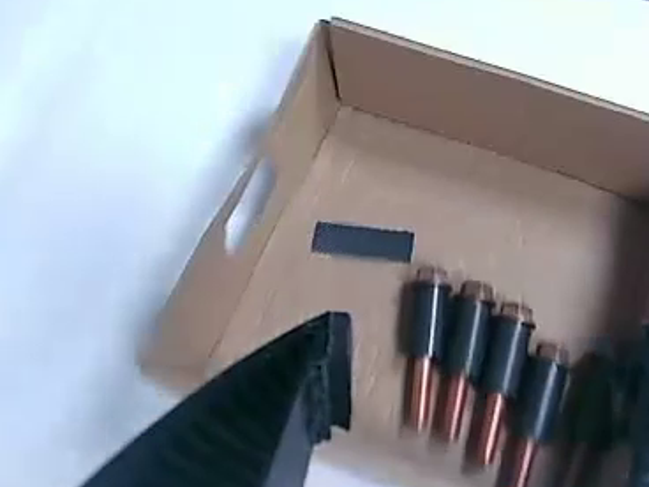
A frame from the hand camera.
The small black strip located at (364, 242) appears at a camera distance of 15.4 inches.
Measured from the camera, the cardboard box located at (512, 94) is 13.9 inches away.
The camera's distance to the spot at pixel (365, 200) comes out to 15.7 inches.
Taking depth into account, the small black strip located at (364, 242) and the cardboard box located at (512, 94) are 4.0 inches apart.
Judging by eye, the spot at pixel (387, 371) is 14.4 inches from the camera.
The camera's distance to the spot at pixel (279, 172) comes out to 15.3 inches.
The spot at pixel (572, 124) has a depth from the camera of 13.9 inches.
